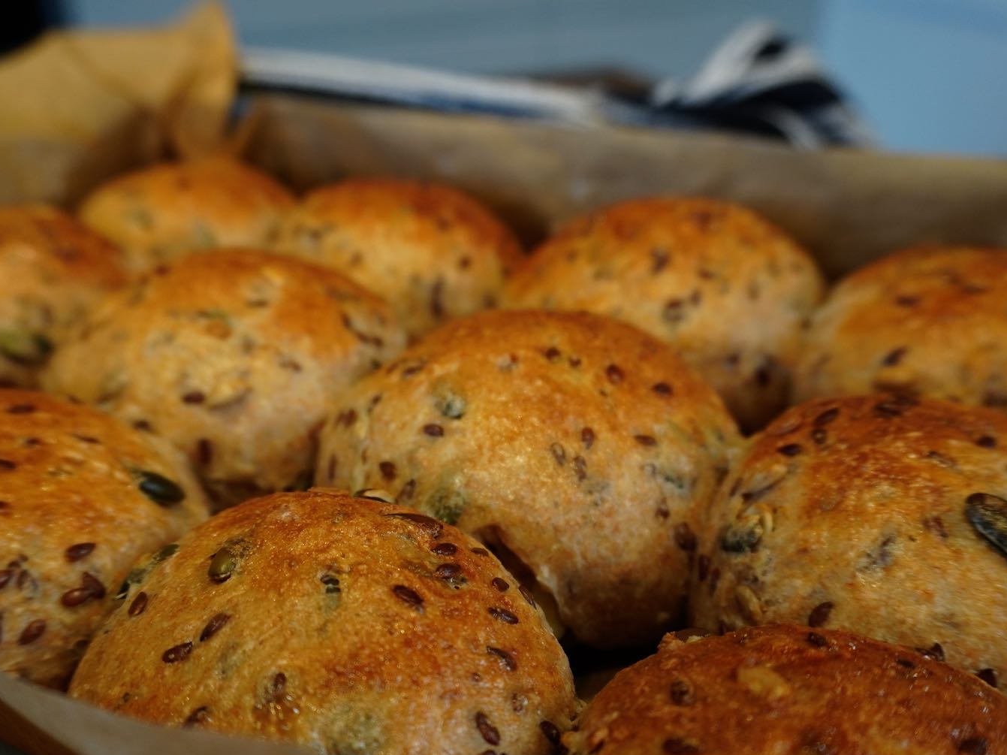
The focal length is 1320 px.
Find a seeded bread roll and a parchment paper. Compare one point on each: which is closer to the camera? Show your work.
Seeded bread roll: at (350, 661), depth ≈ 21.9 cm
Parchment paper: at (698, 162), depth ≈ 36.7 cm
Comparison: 21.9 < 36.7
Answer: seeded bread roll
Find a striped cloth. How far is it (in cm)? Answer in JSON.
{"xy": [706, 96], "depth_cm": 43.5}
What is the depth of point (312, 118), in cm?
41.7
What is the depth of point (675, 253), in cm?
32.5
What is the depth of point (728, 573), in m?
0.252
